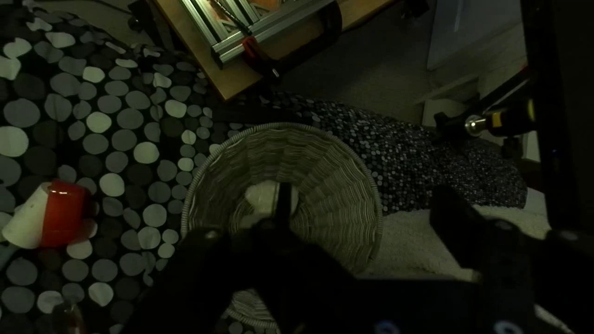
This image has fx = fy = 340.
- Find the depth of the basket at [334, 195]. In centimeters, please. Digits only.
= 61.4
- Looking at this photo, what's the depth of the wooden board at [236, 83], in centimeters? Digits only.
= 71.8
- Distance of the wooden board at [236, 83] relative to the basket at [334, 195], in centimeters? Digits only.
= 31.6
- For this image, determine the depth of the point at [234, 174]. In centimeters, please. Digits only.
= 53.2
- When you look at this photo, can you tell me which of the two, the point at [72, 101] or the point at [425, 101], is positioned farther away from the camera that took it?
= point at [425, 101]
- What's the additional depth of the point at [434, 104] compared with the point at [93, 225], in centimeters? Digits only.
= 97.7
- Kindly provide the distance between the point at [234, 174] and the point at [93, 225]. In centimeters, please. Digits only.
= 31.8
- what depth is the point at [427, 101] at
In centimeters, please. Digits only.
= 162.5
